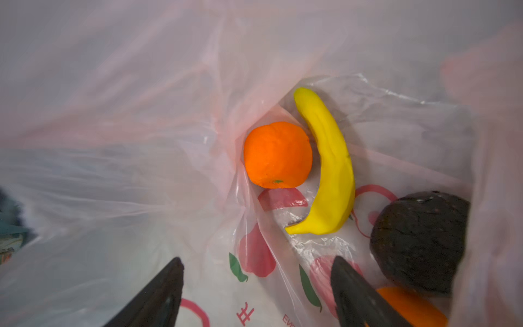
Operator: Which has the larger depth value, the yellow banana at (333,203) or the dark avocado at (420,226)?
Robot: The yellow banana.
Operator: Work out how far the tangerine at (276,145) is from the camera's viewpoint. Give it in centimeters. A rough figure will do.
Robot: 17cm.
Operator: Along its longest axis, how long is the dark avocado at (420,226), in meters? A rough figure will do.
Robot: 0.07m.
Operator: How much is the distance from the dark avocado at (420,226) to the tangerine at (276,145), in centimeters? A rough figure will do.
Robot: 12cm.
